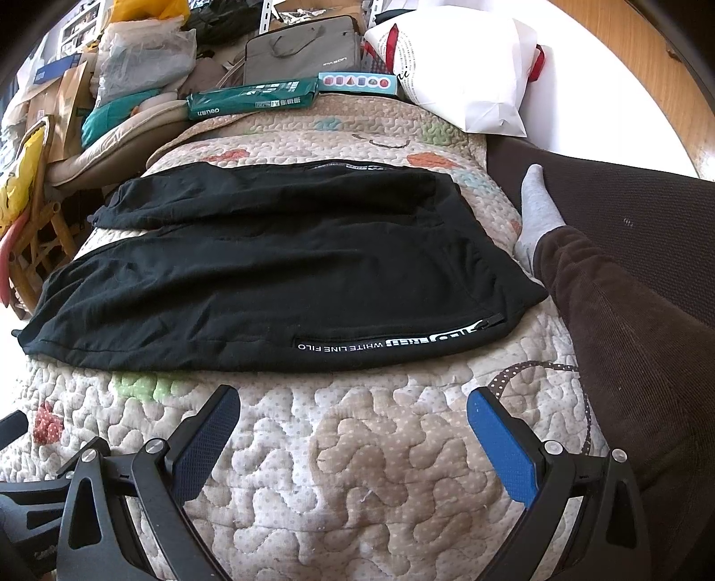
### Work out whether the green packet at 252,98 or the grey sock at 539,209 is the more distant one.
green packet

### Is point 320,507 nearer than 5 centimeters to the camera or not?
No

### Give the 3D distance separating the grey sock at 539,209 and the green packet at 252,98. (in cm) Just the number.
61.6

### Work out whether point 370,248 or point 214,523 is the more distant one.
point 370,248

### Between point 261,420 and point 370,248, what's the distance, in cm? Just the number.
17.0

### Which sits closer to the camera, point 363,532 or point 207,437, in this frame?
point 207,437

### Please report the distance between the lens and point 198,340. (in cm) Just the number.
15.3

